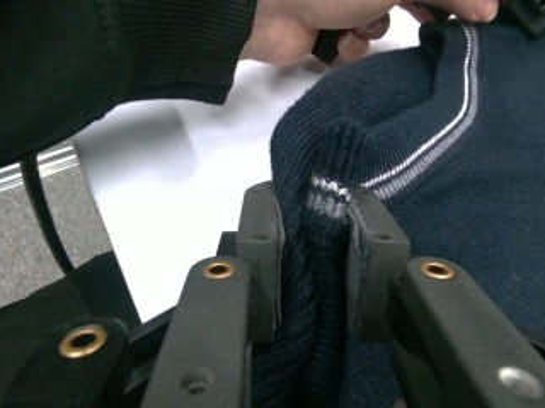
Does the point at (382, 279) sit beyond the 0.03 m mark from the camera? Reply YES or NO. YES
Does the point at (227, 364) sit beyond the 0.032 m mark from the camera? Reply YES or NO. YES
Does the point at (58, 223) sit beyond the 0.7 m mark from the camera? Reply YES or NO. YES
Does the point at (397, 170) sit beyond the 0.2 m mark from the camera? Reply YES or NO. NO
